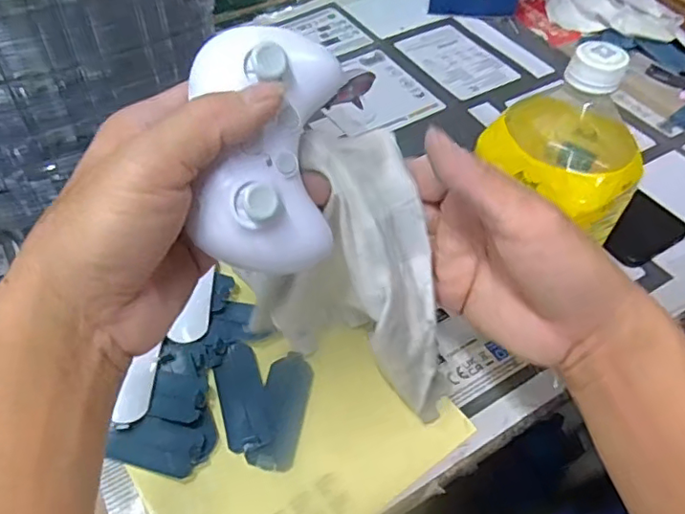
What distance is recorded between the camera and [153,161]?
0.661 ft

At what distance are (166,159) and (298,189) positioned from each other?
2.62 inches

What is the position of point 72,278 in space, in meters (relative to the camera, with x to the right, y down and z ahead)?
(-0.100, 0.008, 0.201)

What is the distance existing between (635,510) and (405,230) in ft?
0.606

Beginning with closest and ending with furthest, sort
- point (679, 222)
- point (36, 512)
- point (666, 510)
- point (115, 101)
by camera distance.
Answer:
point (36, 512) → point (666, 510) → point (115, 101) → point (679, 222)

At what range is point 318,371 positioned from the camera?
1.371ft

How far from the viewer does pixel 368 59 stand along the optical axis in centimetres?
67.1

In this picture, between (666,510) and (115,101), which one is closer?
(666,510)

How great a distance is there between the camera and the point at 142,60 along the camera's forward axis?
14.43 inches

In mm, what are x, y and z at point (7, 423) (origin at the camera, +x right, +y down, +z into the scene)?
(-118, 59, 191)

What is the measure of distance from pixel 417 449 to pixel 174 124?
283 mm

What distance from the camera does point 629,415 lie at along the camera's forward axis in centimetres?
28.9

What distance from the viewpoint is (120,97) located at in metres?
0.371

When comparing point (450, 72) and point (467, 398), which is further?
point (450, 72)

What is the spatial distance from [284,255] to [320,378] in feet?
0.611

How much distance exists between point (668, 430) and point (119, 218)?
0.873 ft

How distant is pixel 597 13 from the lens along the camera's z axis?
28.05 inches

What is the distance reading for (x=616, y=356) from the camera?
28.8 centimetres

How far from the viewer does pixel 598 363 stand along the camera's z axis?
0.962ft

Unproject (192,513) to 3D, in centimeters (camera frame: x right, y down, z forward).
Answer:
(-9.5, 16.2, 35.3)

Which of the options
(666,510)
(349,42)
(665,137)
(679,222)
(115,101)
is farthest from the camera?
(349,42)

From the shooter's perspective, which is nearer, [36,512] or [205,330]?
[36,512]

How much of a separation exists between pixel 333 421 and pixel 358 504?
2.17 inches
